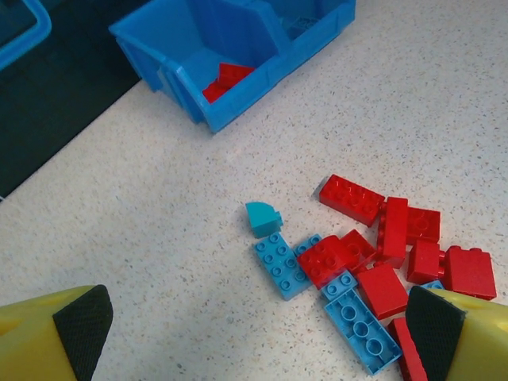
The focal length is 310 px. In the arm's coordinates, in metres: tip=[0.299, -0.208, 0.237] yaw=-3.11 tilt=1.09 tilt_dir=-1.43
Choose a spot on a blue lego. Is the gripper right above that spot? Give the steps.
Blue lego: pixel (375, 347)
Where the gripper would land: (310, 370)
Gap right in the picture ~ 0.056 m
Gap up in the picture ~ 0.014 m
Picture right, in the arm's axes = (cos(yaw), sin(yaw)) = (cos(-3.11), sin(-3.11)) = (-1.000, -0.032)
Picture up, in the arm's axes = (-sin(yaw), cos(yaw)) = (0.032, -1.000)
Move = gap right * picture right + gap up * picture up = 0.056 * (-1.000, -0.032) + 0.014 * (0.032, -1.000) = (-0.056, -0.016) m
Target = tip + move = (0.299, -0.208) + (-0.056, -0.016) = (0.243, -0.224) m
Distance to move = sqrt((-0.056)**2 + (-0.016)**2) = 0.058 m
Lined up (within 0.02 m)? 0.058 >= 0.02, so no
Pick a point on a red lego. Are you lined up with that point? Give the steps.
Red lego: pixel (350, 198)
Where the gripper would land: (310, 370)
Gap right in the picture ~ 0.059 m
Gap up in the picture ~ 0.159 m
Picture right, in the arm's axes = (cos(yaw), sin(yaw)) = (cos(-3.11), sin(-3.11)) = (-1.000, -0.032)
Picture up, in the arm's axes = (-sin(yaw), cos(yaw)) = (0.032, -1.000)
Move = gap right * picture right + gap up * picture up = 0.059 * (-1.000, -0.032) + 0.159 * (0.032, -1.000) = (-0.054, -0.161) m
Target = tip + move = (0.299, -0.208) + (-0.054, -0.161) = (0.245, -0.369) m
Distance to move = sqrt((-0.054)**2 + (-0.161)**2) = 0.170 m
Lined up (within 0.02 m)? 0.170 >= 0.02, so no
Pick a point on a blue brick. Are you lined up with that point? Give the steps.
Blue brick: pixel (344, 282)
Where the gripper would land: (310, 370)
Gap right in the picture ~ 0.039 m
Gap up in the picture ~ 0.070 m
Picture right, in the arm's axes = (cos(yaw), sin(yaw)) = (cos(-3.11), sin(-3.11)) = (-1.000, -0.032)
Picture up, in the arm's axes = (-sin(yaw), cos(yaw)) = (0.032, -1.000)
Move = gap right * picture right + gap up * picture up = 0.039 * (-1.000, -0.032) + 0.070 * (0.032, -1.000) = (-0.037, -0.071) m
Target = tip + move = (0.299, -0.208) + (-0.037, -0.071) = (0.262, -0.279) m
Distance to move = sqrt((-0.037)**2 + (-0.071)**2) = 0.080 m
Lined up (within 0.02 m)? 0.080 >= 0.02, so no
